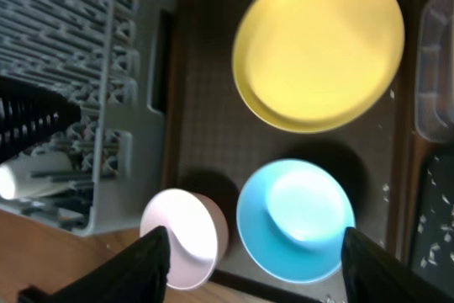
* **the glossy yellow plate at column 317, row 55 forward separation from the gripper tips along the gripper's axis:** 254 millimeters.
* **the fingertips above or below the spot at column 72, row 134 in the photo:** Below.
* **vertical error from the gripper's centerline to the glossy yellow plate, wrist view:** Up 41 millimeters.
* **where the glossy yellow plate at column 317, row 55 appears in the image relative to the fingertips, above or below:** Above.
